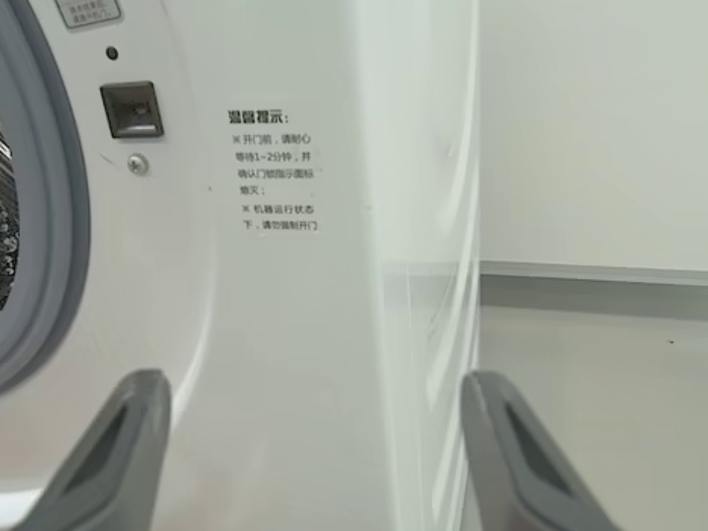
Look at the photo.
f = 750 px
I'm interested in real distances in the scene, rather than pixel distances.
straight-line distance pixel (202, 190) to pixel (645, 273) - 736 millimeters
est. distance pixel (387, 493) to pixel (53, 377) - 173 millimeters
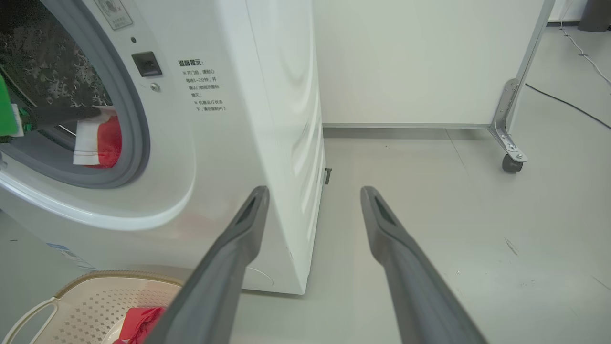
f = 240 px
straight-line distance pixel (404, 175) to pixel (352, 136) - 266 millimeters
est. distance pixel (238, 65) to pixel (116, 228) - 361 millimeters
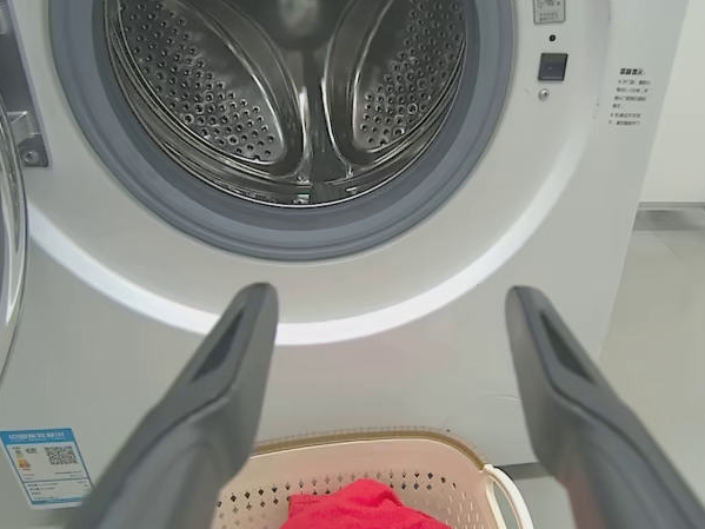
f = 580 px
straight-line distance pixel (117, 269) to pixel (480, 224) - 292 millimeters
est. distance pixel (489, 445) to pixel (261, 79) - 417 millimeters
